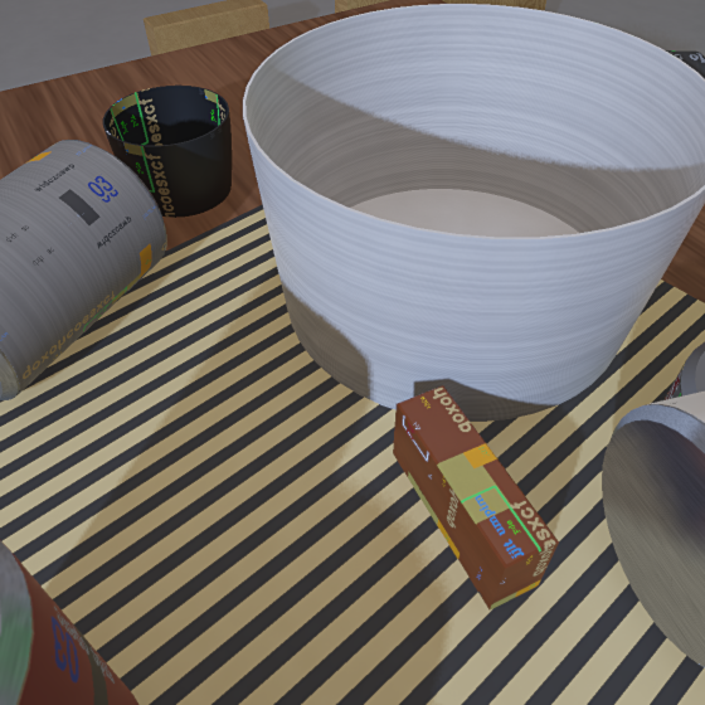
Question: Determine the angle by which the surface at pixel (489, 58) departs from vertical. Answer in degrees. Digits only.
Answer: 4

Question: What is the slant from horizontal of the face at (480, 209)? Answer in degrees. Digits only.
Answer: 0

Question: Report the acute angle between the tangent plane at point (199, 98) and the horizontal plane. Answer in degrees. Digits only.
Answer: 87

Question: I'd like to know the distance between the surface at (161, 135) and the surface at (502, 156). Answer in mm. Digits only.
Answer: 213

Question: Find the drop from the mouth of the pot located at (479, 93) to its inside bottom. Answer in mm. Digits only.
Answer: 103

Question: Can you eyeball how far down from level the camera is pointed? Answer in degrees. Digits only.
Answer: 47

